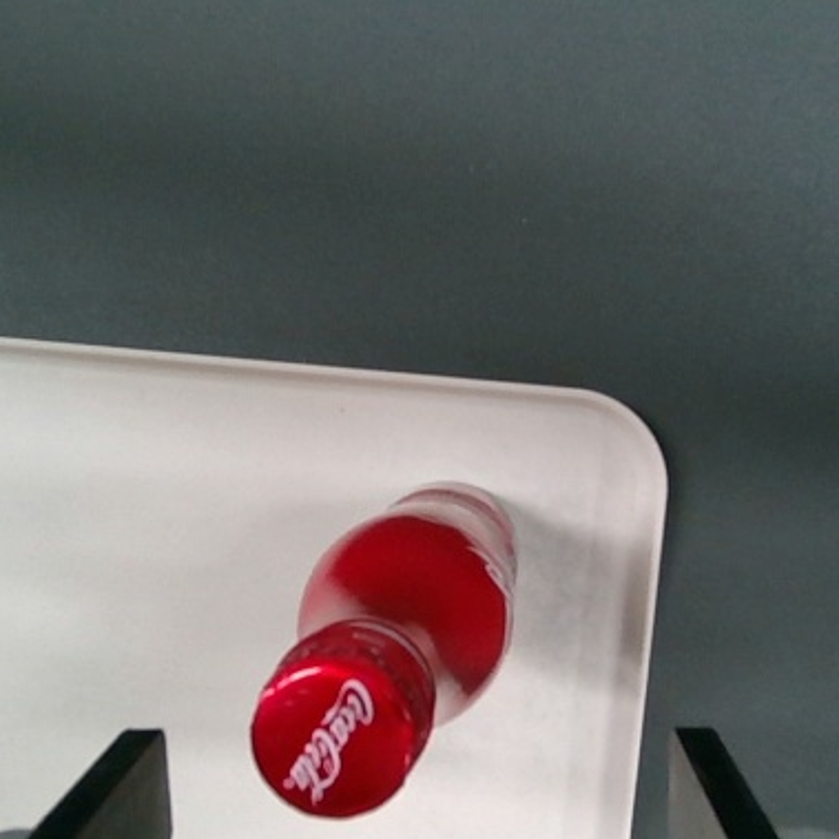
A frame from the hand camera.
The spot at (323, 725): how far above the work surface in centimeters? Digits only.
18.4
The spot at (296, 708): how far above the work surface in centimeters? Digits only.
18.3
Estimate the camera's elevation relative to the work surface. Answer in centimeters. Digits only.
31.8
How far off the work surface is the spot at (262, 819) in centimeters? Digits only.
0.0
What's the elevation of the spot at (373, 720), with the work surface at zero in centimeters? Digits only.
18.3
